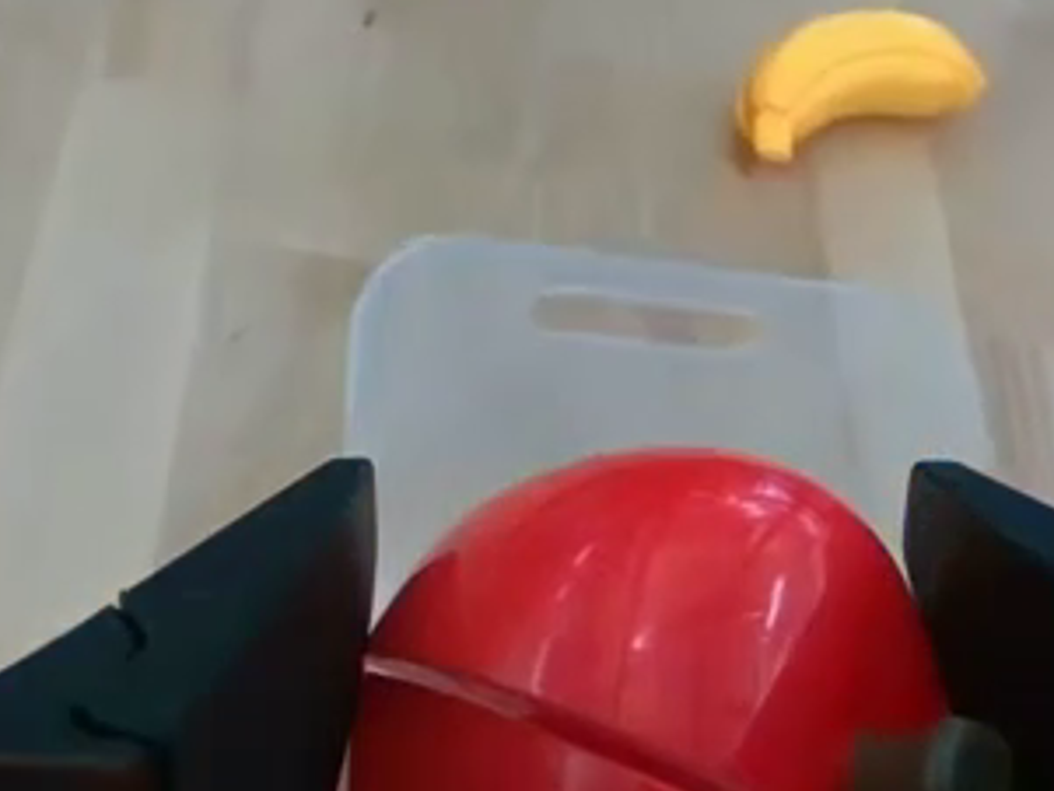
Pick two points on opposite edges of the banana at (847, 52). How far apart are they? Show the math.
True size ≈ 3.3 cm
Endpoints: (837, 17), (865, 114)
Size in pixels = √((865 − 837)² + (114 − 17)²) = 101 px
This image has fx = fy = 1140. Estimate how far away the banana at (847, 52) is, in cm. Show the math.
Distance from the camera = focal length × true size ÷ size in pixels = 1140 × 3.3 ÷ 101 = 37.2 cm
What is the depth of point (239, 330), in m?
0.299
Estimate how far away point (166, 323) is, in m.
0.295
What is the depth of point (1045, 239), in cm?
38.5
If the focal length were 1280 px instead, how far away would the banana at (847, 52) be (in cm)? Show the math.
Distance from the camera = focal length × true size ÷ size in pixels = 1280 × 3.3 ÷ 101 = 41.8 cm
